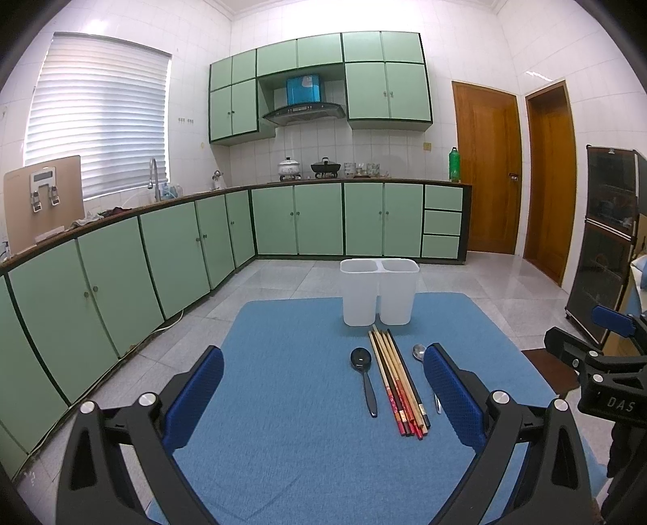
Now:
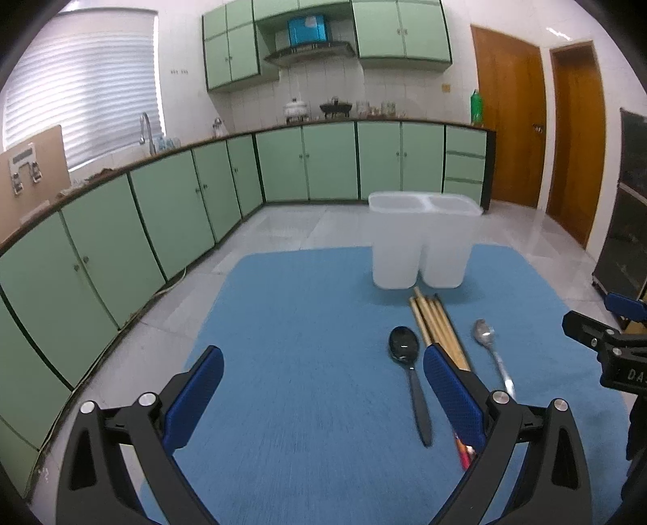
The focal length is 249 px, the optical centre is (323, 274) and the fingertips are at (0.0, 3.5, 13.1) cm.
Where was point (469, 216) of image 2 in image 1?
[412, 274]
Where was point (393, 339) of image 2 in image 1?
[353, 355]
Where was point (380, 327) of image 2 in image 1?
[347, 350]
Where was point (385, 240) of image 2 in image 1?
[350, 292]
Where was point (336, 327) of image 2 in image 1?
[316, 350]
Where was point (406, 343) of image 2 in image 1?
[362, 357]
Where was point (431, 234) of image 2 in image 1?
[382, 288]
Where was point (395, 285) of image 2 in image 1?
[359, 323]
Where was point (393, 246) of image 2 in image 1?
[356, 297]
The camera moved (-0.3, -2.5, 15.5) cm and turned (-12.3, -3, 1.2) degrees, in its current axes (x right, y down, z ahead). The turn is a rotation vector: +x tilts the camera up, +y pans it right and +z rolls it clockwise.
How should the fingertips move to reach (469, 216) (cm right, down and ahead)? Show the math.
Match in image 1: (412, 274)
Lens distortion: too large to triangulate
Depth ≈ 26.4 cm
Right of the camera ≈ 18.1 cm
Down from the camera ≈ -7.2 cm
Offset = (right, down, depth) - fingertips = (18.1, -7.2, 26.4) - (0.0, 3.5, 13.1) = (18.1, -10.7, 13.3) cm
Between the fingers? no
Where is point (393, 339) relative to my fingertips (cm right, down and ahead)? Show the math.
Match in image 1: (353, 355)
Lens distortion: small
Without the rotation = (353, 355) rotated by (12.3, 3, -1.2) degrees = (366, 299)
Disparity in y = 299 - 339 = -40 px
Pixels from centre = 299 - 274 = 25 px
Depth = (focal length · move down - pixels from centre · move ahead) / disparity = (249 · (-2.5) - 25 · 15.5) / (-40) = (-622.5 - 387.5) / (-40) = -1010 / (-40) = 25.2 cm
Right of the camera ≈ 7.5 cm
Down from the camera ≈ 7.0 cm
Offset = (right, down, depth) - fingertips = (7.5, 7.0, 25.2) - (0.0, 3.5, 13.1) = (7.5, 3.5, 12.1) cm
Between the fingers? no
